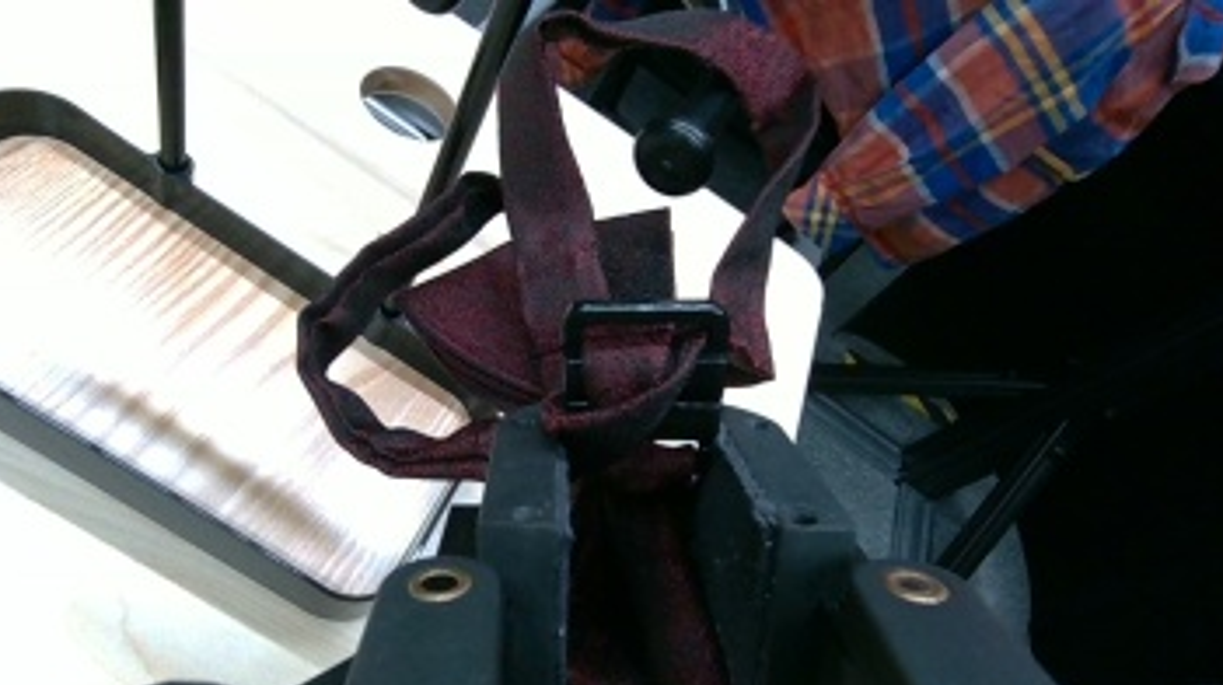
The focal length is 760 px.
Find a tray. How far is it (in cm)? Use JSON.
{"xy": [50, 277], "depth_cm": 25.1}
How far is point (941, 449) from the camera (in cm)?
133.1
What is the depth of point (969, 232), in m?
0.975
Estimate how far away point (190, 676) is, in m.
0.224
